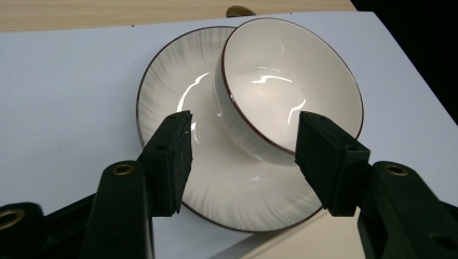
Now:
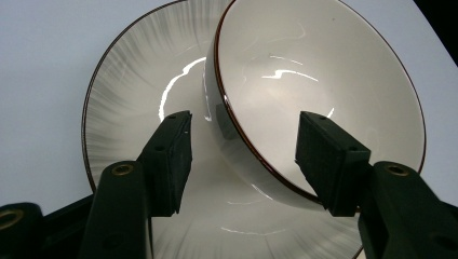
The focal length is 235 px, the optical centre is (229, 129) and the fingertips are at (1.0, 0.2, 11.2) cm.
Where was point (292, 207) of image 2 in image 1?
[282, 167]
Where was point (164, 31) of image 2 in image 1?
[180, 54]
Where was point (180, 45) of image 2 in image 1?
[192, 63]
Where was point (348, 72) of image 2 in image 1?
[314, 75]
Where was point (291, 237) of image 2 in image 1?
[280, 195]
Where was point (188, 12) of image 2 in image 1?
[196, 39]
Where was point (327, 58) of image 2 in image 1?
[299, 66]
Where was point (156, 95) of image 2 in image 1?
[176, 99]
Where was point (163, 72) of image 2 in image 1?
[181, 83]
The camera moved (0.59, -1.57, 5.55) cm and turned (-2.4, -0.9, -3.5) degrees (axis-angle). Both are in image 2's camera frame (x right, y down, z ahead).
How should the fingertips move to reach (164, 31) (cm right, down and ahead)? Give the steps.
Match in image 1: (180, 54)
Lens distortion: small
Without the rotation = (180, 54) rotated by (2.4, 0.9, 3.5) degrees = (188, 40)
Shift in x = 188 - 164 = 24 px
Pixels from centre = 188 - 229 = -41 px
Depth = (focal length * move right - pixels from centre * move ahead) / shift = (235 * 0.59 - (-41) * 5.55) / 24 = (138.65 - (-227.55)) / 24 = 366.2 / 24 = 15.3 cm
Right of the camera = (x - centre x) * depth / focal length = (164 - 229) * 15.3 / 235 = -4.2 cm
Down from the camera = (y - centre y) * depth / focal length = (31 - 129) * 15.3 / 235 = -6.4 cm
From the fingertips = (right, down, depth) - fingertips = (-4.2, -6.4, 15.3) - (1.0, 0.2, 11.2) = (-5.2, -6.6, 4.1) cm
Between the fingers? no
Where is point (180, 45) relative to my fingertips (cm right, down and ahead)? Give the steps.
Match in image 1: (192, 63)
Lens distortion: small
Without the rotation = (192, 63) rotated by (2.4, 0.9, 3.5) degrees = (200, 50)
Shift in x = 200 - 180 = 20 px
Pixels from centre = 200 - 229 = -29 px
Depth = (focal length * move right - pixels from centre * move ahead) / shift = (235 * 0.59 - (-29) * 5.55) / 20 = (138.65 - (-160.95)) / 20 = 299.6 / 20 = 15.0 cm
Right of the camera = (x - centre x) * depth / focal length = (180 - 229) * 15.0 / 235 = -3.1 cm
Down from the camera = (y - centre y) * depth / focal length = (45 - 129) * 15.0 / 235 = -5.4 cm
From the fingertips = (right, down, depth) - fingertips = (-3.1, -5.4, 15.0) - (1.0, 0.2, 11.2) = (-4.1, -5.6, 3.8) cm
Between the fingers? no
